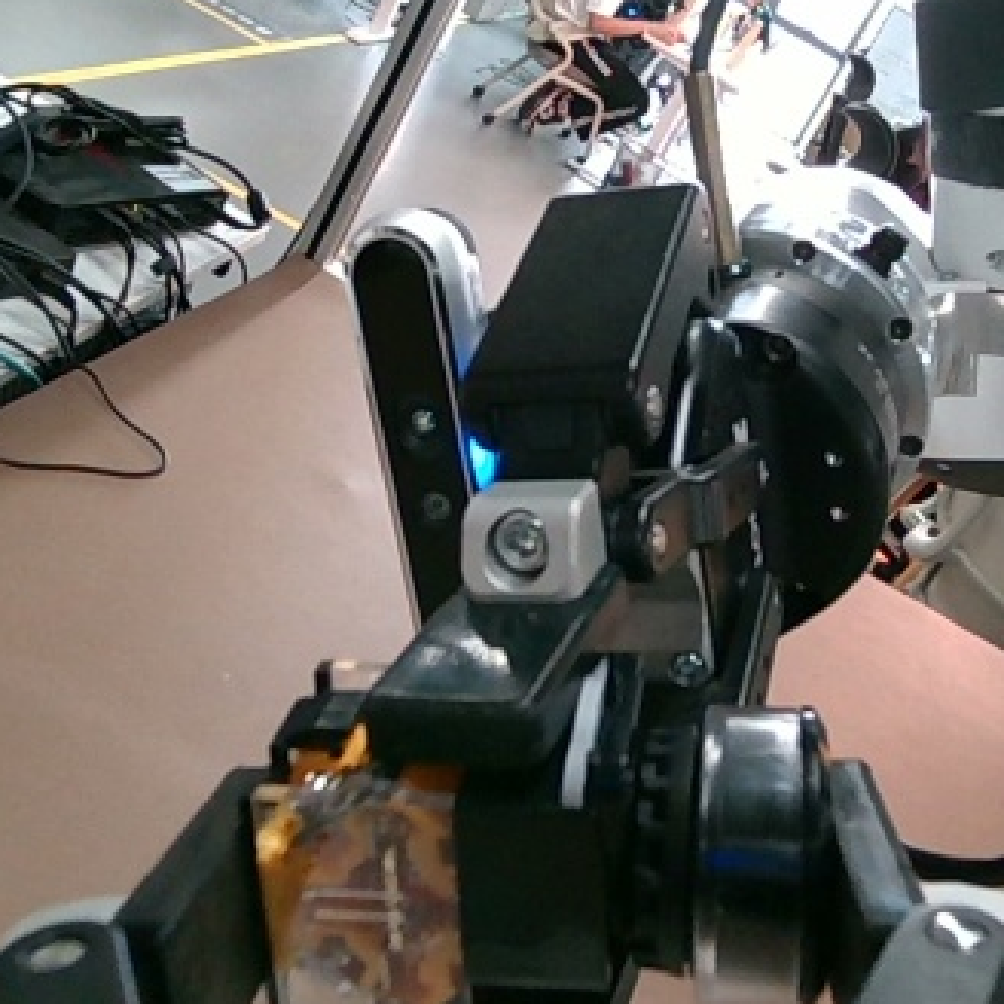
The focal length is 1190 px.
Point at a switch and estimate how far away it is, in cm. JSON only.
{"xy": [361, 901], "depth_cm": 12.8}
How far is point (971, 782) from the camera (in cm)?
112.9
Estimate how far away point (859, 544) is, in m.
0.28
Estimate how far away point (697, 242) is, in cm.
22.6
